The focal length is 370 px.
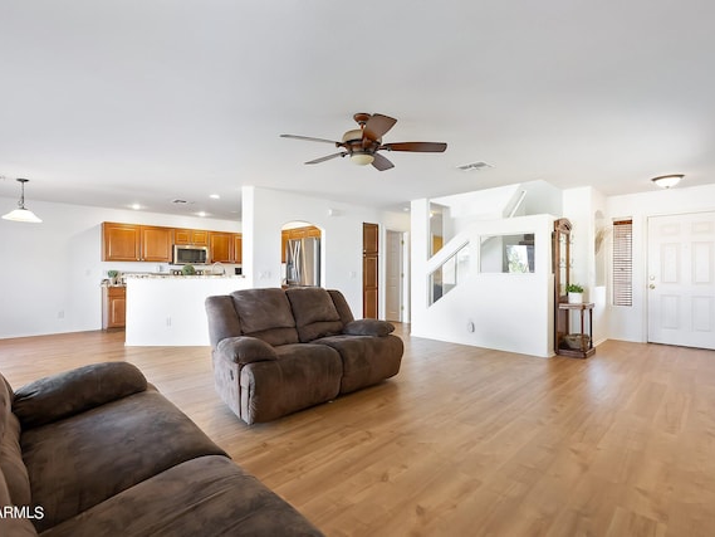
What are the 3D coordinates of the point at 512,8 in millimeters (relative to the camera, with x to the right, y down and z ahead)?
(705, -1187, 1708)

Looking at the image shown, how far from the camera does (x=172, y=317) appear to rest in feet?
18.6

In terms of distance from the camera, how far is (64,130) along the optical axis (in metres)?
3.16

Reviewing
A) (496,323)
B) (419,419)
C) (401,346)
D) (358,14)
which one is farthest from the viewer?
(496,323)

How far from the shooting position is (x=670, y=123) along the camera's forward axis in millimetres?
3036

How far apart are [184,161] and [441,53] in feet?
10.2

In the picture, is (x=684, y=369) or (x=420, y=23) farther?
(x=684, y=369)

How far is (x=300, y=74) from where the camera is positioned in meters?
2.28

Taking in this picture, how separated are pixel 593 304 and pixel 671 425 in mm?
2536

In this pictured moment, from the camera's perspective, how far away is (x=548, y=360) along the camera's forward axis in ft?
15.4

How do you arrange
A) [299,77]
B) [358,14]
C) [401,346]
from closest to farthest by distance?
[358,14] < [299,77] < [401,346]

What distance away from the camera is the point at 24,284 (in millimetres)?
6327

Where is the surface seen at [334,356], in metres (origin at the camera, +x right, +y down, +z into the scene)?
(-0.19, 0.75, 3.17)

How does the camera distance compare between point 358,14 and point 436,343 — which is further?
point 436,343

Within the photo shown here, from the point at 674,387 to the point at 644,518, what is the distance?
2.51 m

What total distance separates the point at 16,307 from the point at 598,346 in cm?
930

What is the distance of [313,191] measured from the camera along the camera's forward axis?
564 centimetres

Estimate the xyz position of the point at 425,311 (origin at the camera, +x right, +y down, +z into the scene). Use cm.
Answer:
(114, 72, 627)

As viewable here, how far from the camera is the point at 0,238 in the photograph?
241 inches

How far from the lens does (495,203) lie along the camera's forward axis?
6199mm

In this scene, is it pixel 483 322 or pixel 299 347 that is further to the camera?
pixel 483 322

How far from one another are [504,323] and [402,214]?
11.8 ft

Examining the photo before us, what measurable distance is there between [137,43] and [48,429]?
1914mm
